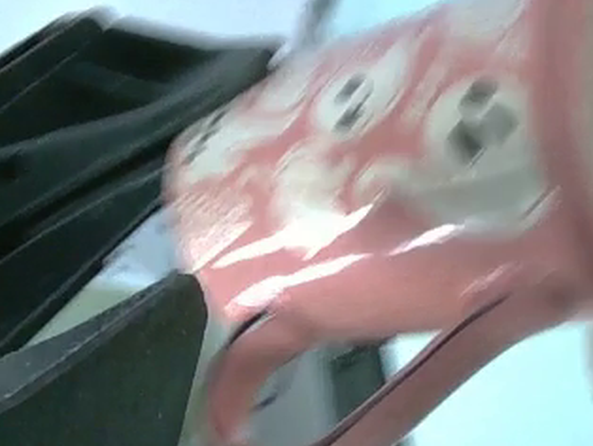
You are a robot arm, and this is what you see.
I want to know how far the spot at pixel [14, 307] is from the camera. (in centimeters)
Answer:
about 23.1 centimeters
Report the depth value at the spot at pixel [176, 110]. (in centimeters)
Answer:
about 20.9 centimeters
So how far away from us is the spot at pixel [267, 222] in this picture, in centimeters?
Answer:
about 17.8 centimeters
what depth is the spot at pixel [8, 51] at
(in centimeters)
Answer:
about 24.9 centimeters
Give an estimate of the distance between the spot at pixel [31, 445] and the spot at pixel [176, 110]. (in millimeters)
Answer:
about 131 millimeters
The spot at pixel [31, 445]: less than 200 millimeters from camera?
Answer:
yes
